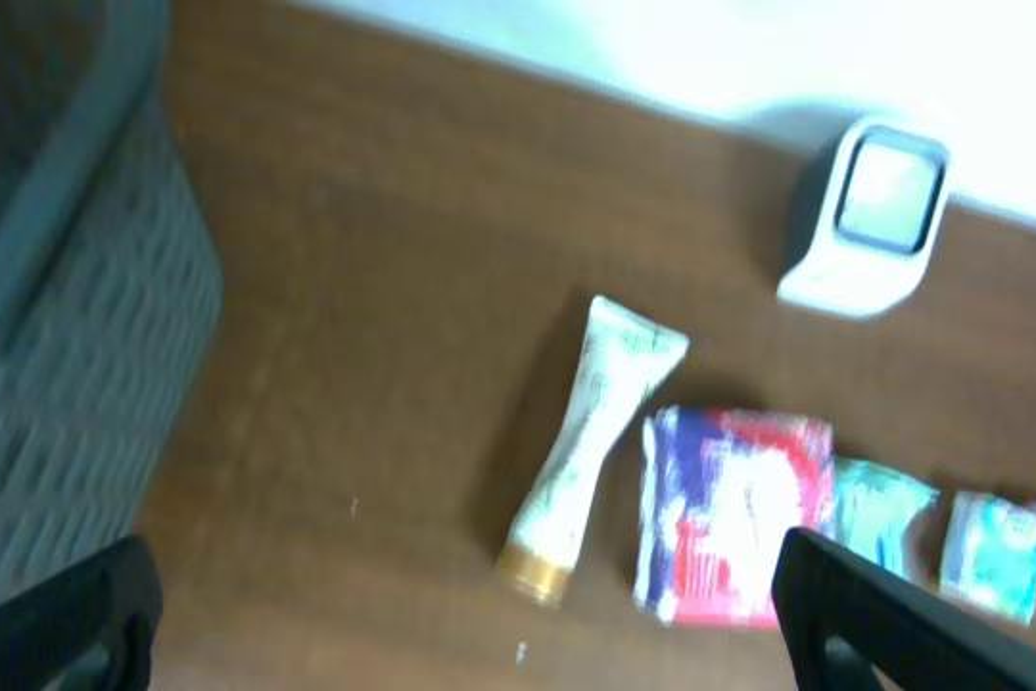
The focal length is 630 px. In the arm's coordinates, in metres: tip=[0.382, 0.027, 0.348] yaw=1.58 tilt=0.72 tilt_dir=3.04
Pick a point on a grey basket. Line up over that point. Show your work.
Grey basket: pixel (41, 279)
Going straight down, the gripper lands at: (417, 524)
Gap right in the picture ~ -0.120 m
Gap up in the picture ~ 0.074 m
Picture right, in the arm's axes = (cos(yaw), sin(yaw)) = (cos(1.58), sin(1.58)) = (-0.009, 1.000)
Picture up, in the arm's axes = (-sin(yaw), cos(yaw)) = (-1.000, -0.009)
Move = gap right * picture right + gap up * picture up = -0.120 * (-0.009, 1.000) + 0.074 * (-1.000, -0.009) = (-0.073, -0.121) m
Goal = tip + move = (0.382, 0.027) + (-0.073, -0.121) = (0.309, -0.094) m
Distance to move = sqrt((-0.073)**2 + (-0.121)**2) = 0.141 m
Lined up to begin with (within 0.02 m)? 0.141 >= 0.02, so no
